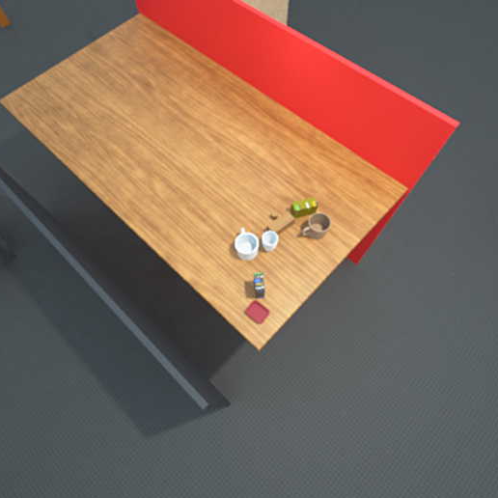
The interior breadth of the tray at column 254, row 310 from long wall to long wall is 5 centimeters.
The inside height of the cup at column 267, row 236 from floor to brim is 7 centimeters.
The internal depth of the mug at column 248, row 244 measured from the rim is 6 centimeters.
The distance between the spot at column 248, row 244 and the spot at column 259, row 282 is 20 centimeters.
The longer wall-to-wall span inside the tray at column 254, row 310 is 6 centimeters.
